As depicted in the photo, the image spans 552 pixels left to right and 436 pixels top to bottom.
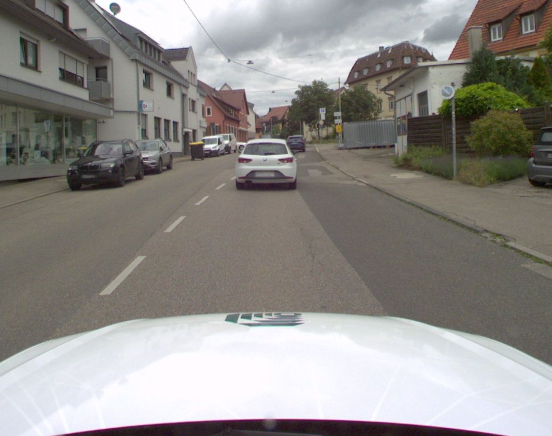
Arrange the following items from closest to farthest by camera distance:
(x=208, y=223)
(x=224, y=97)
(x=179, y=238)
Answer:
(x=179, y=238) → (x=208, y=223) → (x=224, y=97)

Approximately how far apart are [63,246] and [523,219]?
23.9 feet

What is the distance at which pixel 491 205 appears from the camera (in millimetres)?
9374

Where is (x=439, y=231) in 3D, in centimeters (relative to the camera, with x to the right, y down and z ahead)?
(254, 17, 760)

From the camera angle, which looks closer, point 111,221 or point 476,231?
point 476,231

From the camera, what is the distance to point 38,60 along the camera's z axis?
63.6 ft

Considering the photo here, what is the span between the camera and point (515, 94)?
19.5 meters

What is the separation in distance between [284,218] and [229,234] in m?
1.60

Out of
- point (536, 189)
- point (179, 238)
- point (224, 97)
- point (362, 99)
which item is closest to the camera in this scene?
point (179, 238)

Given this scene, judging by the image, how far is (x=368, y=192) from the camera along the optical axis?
496 inches

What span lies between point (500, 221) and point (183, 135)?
3738 centimetres

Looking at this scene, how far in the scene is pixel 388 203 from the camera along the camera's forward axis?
10.6 metres

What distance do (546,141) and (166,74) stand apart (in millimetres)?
31279

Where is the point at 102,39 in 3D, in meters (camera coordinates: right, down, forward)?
(-11.61, -11.61, 29.07)

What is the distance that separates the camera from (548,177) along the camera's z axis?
1126 cm

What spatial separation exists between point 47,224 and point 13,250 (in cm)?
216

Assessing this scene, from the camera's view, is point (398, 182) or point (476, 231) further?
point (398, 182)

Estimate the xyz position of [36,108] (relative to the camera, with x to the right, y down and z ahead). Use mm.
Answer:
(-10441, -4665, 19458)

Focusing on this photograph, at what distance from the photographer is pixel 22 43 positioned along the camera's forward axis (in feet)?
63.9

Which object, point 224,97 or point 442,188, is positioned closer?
point 442,188

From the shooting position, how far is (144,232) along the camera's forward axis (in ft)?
25.2

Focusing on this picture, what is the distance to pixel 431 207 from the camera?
9.76m

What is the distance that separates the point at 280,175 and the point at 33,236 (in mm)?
6392
